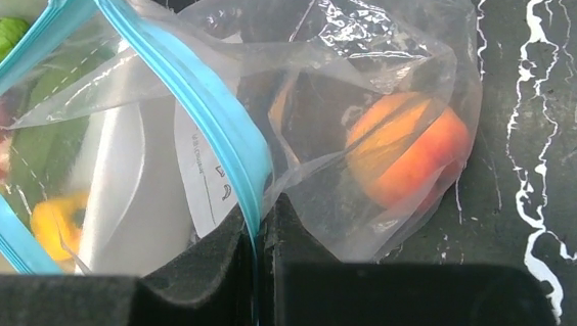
Tell me the distance between the camera and the spot at pixel (x=148, y=160). Report lengths in mm. Roughly is fine. -> 345
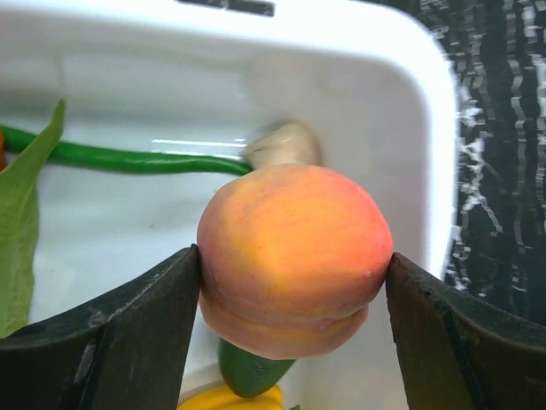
Tell me the distance between the camera and the spot at pixel (x=12, y=137). Report lengths in mm. Roughly is fine. -> 240
